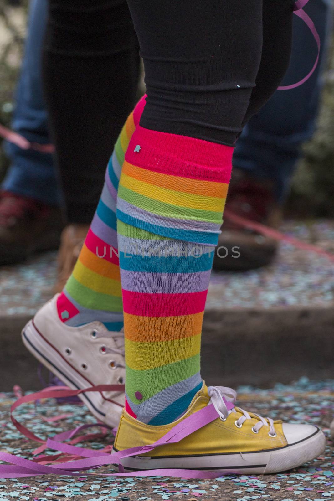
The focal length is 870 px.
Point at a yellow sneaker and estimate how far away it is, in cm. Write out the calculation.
Position in the image: (220, 439)
Edges: (115, 439), (324, 441)
Size in the image = sqrt((324 - 115)^2 + (441 - 439)^2) = 209 px
Real size: about 25.8 cm
Depth = focal length * real size / size in the image = 870 * 25.8 / 209 = 107.4 cm
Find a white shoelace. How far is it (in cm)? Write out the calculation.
Position in the image: (225, 413)
Edges: (208, 390), (276, 435)
Size in the image = sqrt((276 - 208)^2 + (435 - 390)^2) = 82 px
Real size: about 10.3 cm
Depth = focal length * real size / size in the image = 870 * 10.3 / 82 = 109.3 cm
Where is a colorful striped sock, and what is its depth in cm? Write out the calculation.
Position in the image: (167, 263)
Edges: (156, 424), (177, 135)
Size in the image = sqrt((177 - 156)^2 + (424 - 135)^2) = 290 px
Real size: about 34.5 cm
Depth = focal length * real size / size in the image = 870 * 34.5 / 290 = 103.5 cm
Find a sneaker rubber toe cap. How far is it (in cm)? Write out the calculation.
Position in the image: (298, 432)
Edges: (283, 433), (318, 430)
Size in the image = sqrt((318 - 283)^2 + (433 - 430)^2) = 35 px
Real size: about 4.4 cm
Depth = focal length * real size / size in the image = 870 * 4.4 / 35 = 109.4 cm
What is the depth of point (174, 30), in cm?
98.5
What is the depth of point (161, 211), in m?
1.020
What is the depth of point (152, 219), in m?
1.023
